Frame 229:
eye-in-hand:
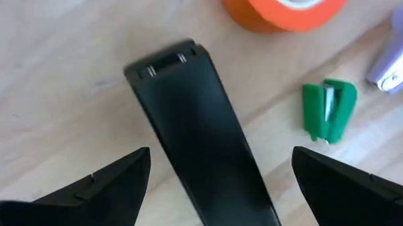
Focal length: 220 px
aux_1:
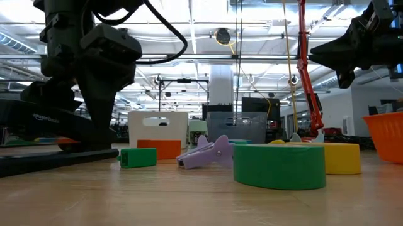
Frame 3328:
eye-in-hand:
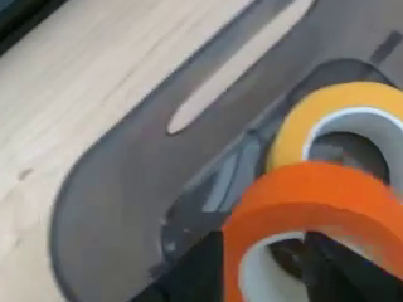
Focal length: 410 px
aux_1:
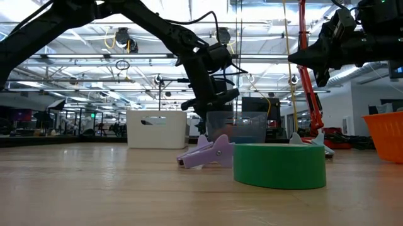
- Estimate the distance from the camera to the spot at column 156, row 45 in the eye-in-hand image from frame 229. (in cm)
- 10.5cm or so.
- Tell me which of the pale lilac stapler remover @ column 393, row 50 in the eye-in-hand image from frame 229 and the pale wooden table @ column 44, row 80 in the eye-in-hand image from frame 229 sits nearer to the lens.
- The pale wooden table is the nearer one.
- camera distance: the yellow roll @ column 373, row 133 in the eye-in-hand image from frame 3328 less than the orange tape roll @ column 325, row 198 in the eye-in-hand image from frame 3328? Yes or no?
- no
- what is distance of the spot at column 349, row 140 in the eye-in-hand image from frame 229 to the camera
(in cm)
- The spot at column 349, row 140 in the eye-in-hand image from frame 229 sits about 15.9cm away.
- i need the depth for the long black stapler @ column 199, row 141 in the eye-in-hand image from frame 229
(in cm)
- The depth is 9.5cm.
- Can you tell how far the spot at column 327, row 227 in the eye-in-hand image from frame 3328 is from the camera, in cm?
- It's 10.0cm away.
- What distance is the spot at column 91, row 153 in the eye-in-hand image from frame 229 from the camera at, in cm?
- That's 11.2cm.
